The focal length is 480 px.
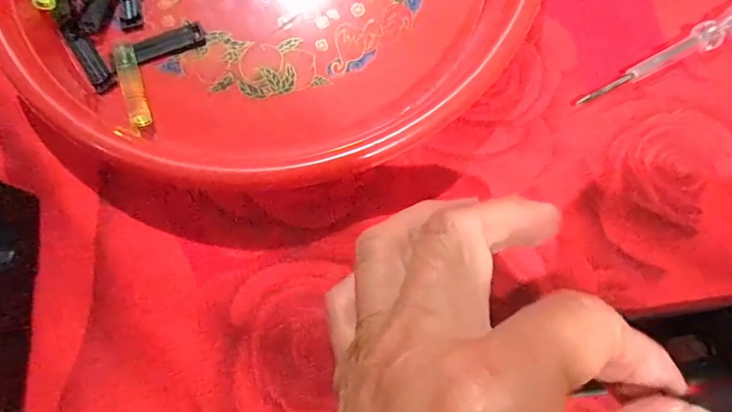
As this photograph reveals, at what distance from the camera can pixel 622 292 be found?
20.9cm

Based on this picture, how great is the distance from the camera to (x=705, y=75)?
9.09 inches

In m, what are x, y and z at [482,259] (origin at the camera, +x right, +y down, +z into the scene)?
(0.035, 0.016, 0.147)

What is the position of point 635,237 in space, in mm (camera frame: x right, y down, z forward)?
(113, 13, 212)

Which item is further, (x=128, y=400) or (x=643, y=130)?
(x=643, y=130)

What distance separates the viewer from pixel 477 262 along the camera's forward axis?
0.480 ft

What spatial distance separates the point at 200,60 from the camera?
22.1 cm

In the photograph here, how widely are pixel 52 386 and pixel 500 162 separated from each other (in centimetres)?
20.9

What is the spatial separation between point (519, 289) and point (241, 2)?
182 mm

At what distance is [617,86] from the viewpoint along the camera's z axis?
0.227 meters

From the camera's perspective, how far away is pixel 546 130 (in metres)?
0.222

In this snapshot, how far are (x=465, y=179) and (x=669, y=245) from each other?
0.087 m

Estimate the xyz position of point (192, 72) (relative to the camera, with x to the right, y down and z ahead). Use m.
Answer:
(-0.081, -0.063, 0.219)

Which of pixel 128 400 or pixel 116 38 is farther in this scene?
pixel 116 38

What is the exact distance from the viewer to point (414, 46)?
0.227m

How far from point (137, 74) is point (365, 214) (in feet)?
0.404

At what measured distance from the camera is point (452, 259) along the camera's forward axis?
142 millimetres

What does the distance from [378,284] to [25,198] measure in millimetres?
162

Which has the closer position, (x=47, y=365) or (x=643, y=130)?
(x=47, y=365)

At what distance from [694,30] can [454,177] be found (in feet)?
0.441

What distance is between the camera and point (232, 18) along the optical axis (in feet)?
0.740
